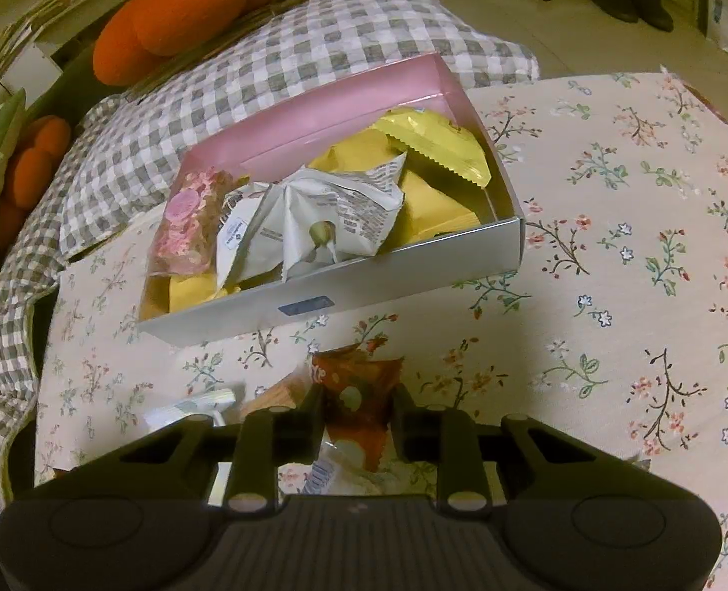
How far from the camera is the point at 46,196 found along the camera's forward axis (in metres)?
0.434

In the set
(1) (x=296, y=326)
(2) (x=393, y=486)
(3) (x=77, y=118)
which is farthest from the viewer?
(3) (x=77, y=118)

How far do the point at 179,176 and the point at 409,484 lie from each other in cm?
31.2

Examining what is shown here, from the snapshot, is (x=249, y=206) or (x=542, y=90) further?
(x=542, y=90)

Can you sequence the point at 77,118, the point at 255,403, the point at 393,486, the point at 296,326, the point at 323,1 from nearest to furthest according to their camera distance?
the point at 393,486
the point at 255,403
the point at 296,326
the point at 323,1
the point at 77,118

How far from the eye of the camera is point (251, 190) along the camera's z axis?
0.219 m

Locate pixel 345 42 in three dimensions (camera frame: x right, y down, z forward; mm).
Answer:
(-15, -231, 282)

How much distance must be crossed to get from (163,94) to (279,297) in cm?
36.5

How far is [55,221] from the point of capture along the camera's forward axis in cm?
39.6

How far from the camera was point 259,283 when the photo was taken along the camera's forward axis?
24.5 cm

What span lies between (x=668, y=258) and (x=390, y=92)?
10.02 inches

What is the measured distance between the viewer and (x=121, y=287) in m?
0.322

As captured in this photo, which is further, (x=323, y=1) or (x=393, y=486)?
(x=323, y=1)

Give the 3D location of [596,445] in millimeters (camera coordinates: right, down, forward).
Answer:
(113, 71, 143)

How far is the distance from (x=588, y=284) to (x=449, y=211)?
0.090 metres

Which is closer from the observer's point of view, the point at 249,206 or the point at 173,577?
the point at 173,577

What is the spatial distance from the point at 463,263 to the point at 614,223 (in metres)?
0.109

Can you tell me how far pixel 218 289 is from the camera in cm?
21.9

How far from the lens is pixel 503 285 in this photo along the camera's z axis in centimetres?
19.8

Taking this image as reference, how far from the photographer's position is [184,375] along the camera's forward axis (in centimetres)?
24.8

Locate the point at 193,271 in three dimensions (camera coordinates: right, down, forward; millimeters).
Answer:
(-109, -16, 222)

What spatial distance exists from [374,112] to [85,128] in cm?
64.6

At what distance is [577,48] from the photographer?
77.3 centimetres
